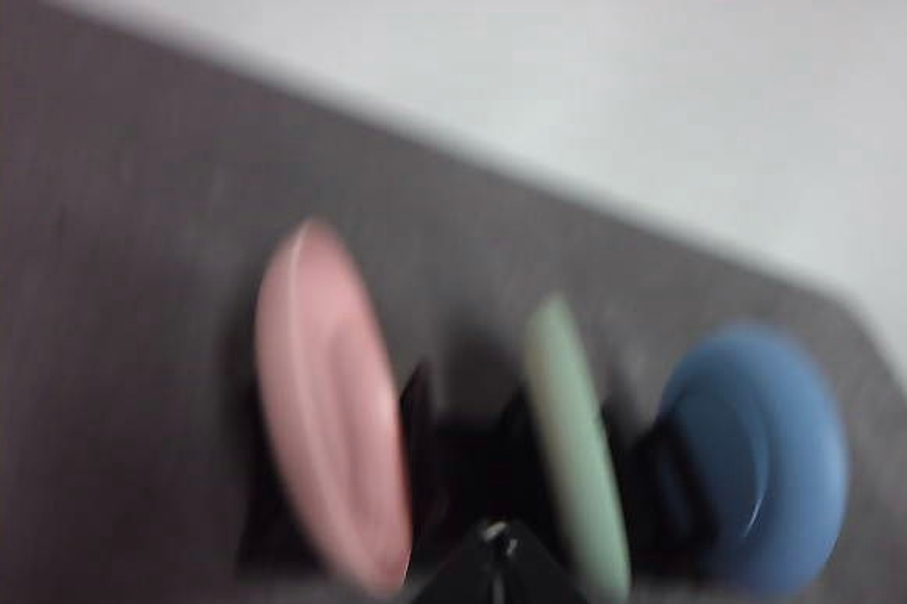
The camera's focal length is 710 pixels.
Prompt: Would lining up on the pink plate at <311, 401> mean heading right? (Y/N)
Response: N.

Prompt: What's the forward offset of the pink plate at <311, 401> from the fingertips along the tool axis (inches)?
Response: 6.2 in.

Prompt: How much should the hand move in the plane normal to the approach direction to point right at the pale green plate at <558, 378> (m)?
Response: Right by 0.031 m; down by 0.066 m.

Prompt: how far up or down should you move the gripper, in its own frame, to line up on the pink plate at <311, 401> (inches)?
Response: Down by 1.5 in.

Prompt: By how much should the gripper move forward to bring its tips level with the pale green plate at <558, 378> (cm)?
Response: 25.6 cm.

